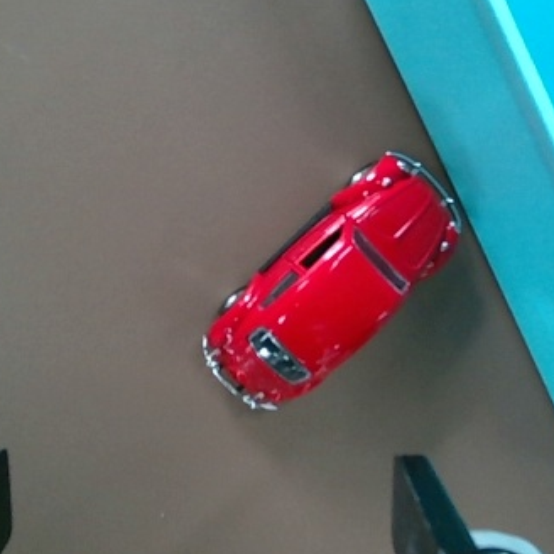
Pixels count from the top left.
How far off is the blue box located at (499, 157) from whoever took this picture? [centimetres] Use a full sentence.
The blue box located at (499, 157) appears at a camera distance of 19 centimetres.
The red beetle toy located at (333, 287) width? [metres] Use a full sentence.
The true width of the red beetle toy located at (333, 287) is 0.04 metres.
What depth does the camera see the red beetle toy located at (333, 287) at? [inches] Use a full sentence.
From the lens, the red beetle toy located at (333, 287) is about 8 inches away.
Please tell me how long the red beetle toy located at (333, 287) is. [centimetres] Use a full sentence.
The true length of the red beetle toy located at (333, 287), not its pixel size, is 10 centimetres.
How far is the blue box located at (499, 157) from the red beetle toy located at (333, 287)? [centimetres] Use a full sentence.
The estimated distance from the red beetle toy located at (333, 287) to the blue box located at (499, 157) is 6 centimetres.
